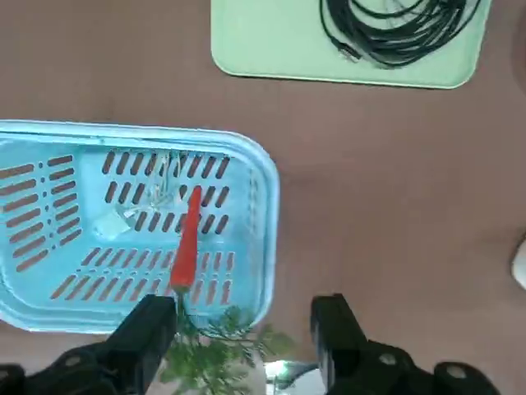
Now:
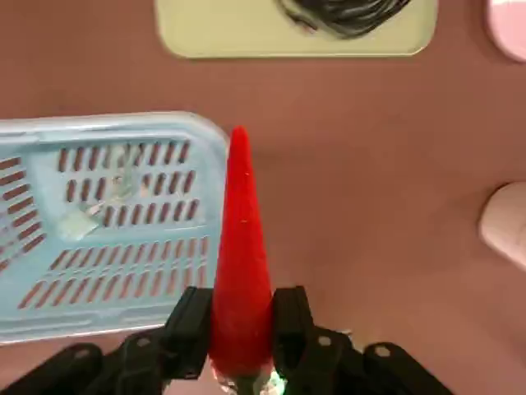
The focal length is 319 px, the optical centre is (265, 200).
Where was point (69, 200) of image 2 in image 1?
[107, 201]
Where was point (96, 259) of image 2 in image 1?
[125, 261]
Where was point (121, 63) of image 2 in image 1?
[171, 78]
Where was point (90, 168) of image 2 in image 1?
[132, 173]
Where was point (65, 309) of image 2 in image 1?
[93, 305]
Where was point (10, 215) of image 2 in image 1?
[54, 208]
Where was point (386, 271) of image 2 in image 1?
[412, 306]
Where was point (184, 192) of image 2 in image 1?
[216, 206]
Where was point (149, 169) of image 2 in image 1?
[187, 180]
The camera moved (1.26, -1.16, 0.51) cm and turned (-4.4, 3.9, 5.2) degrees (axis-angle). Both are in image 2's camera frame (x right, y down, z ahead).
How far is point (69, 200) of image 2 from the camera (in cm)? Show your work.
In image 1: (107, 201)
Lens distortion: small
With the camera's turn undone = (107, 201) rotated by (4.4, -3.9, -5.2) degrees = (78, 192)
Disparity in x = 78 − 69 = 9 px, too small to triangulate
Depth by eye ≈ 47.6 cm
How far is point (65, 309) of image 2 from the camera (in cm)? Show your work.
In image 1: (93, 305)
Lens distortion: small
With the camera's turn undone = (93, 305) rotated by (4.4, -3.9, -5.2) degrees = (78, 298)
Disparity in x = 78 − 65 = 13 px
Pixels from centre = 78 − 265 = -187 px
Depth = (focal length × move right − pixels from centre × move ahead) ÷ disparity = (319 × 1.26 − (-187) × 0.51) ÷ 13 = (401.94 − (-95.37)) ÷ 13 = 497.31 ÷ 13 = 38.3 cm
